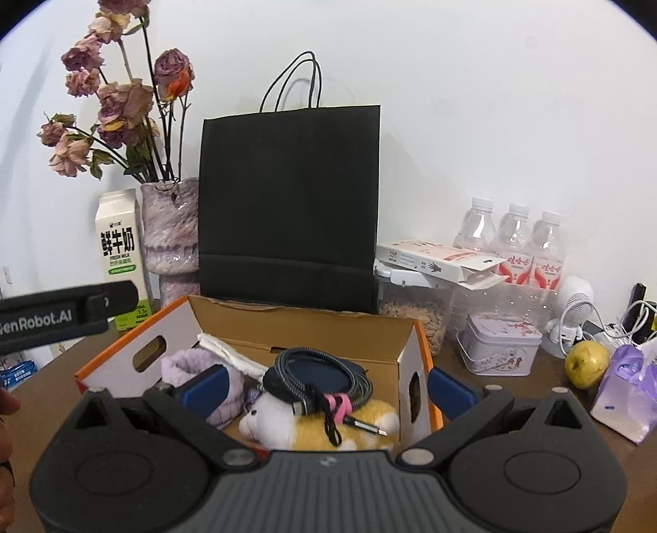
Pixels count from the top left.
Query: Please give distance of the plush toy at pixel (312,422) from the flowered tin at pixel (499,348). (in cm) No need to be exact.
Result: 27
Query: Please give distance of the yellow-green fruit at pixel (586,362) from point (543,231). (in cm) No need to be exact.
Result: 21
Query: Please give distance of point (351,372) from point (449,483). (in cm) No need to be exact.
Result: 23
Query: Please give distance of point (476,221) from point (80,331). (in cm) No need to be exact.
Result: 47
Query: Please give distance of point (235,365) from point (223,323). (in cm) No need to be exact.
Result: 16
Query: quick q: the flowered tin at pixel (499,348) under 50 centimeters from the cam?
Result: yes
